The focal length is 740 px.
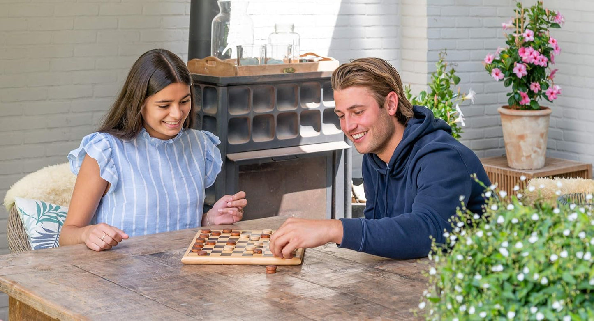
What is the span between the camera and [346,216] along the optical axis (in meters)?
4.25

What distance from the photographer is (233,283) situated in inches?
73.1

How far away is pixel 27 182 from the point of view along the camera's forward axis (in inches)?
118

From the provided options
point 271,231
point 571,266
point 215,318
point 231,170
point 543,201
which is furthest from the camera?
point 231,170

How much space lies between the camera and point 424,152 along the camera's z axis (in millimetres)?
2213

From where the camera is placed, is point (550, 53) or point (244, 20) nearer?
point (244, 20)

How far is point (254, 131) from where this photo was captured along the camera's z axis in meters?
3.89

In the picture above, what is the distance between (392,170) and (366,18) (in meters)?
3.05

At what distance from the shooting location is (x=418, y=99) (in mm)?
5285

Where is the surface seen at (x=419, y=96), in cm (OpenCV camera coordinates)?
(84, -44, 510)

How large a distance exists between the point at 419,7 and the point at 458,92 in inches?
31.2

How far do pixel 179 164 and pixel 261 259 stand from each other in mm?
822

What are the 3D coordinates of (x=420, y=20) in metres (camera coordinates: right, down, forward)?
(0.88, -1.00, 5.30)

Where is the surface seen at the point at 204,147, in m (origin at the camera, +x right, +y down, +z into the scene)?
(-0.35, -0.05, 2.86)

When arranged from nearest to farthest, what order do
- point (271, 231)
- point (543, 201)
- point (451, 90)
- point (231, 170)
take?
point (543, 201) < point (271, 231) < point (231, 170) < point (451, 90)

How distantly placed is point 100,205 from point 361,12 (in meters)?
3.09

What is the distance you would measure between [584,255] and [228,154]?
9.12 feet

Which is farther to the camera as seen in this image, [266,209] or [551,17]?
[551,17]

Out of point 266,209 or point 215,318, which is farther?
point 266,209

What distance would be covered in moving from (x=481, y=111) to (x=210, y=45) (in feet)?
8.00

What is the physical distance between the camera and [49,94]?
3.95 m

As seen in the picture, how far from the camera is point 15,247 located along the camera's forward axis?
293cm

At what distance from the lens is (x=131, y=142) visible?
262 cm
